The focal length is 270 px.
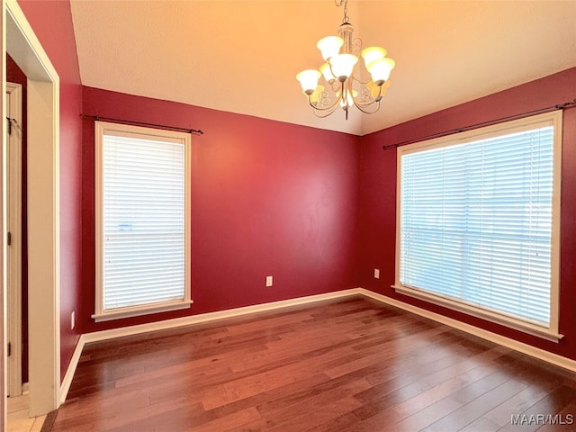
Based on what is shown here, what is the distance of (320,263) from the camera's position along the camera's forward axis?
3971 millimetres

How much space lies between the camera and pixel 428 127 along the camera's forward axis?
3311 mm

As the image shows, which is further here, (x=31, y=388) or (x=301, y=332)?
(x=301, y=332)

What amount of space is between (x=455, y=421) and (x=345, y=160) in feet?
10.7

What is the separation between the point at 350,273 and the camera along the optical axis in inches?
167

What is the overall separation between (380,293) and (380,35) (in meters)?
3.25

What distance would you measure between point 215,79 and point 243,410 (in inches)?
116

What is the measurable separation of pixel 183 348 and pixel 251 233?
4.74 ft

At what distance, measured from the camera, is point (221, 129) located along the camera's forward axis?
322 cm

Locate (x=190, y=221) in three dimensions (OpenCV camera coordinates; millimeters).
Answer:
(-1086, 65, 3047)

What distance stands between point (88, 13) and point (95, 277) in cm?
225

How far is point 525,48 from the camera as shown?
2.27 m

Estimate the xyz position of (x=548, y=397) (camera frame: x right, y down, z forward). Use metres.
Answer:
(1.80, 1.25, 1.89)

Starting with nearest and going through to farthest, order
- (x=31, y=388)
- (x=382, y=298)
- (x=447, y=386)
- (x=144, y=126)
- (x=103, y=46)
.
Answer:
(x=31, y=388) → (x=447, y=386) → (x=103, y=46) → (x=144, y=126) → (x=382, y=298)

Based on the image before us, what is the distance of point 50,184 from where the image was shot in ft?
5.42

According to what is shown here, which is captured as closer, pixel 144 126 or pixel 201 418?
pixel 201 418

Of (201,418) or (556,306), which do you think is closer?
(201,418)

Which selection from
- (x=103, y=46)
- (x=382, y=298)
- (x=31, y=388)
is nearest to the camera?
(x=31, y=388)

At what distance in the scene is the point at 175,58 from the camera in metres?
2.62

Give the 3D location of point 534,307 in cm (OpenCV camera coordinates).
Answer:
(220, 82, 245)

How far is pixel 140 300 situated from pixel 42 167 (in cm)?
167

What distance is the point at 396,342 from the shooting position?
2689 millimetres

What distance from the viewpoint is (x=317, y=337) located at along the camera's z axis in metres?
2.79
